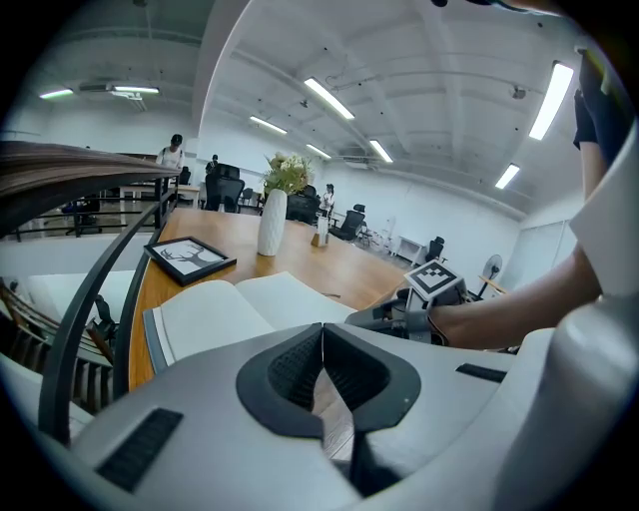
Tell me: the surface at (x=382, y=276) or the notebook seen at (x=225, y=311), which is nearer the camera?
The notebook seen at (x=225, y=311)
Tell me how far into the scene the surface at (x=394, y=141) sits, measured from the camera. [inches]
148.3 inches
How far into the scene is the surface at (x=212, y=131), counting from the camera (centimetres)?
322.8 centimetres
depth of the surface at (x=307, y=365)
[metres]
0.084 metres
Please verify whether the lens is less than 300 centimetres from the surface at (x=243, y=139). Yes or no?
No
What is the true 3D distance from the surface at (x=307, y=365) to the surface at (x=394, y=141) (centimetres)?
560.6 centimetres
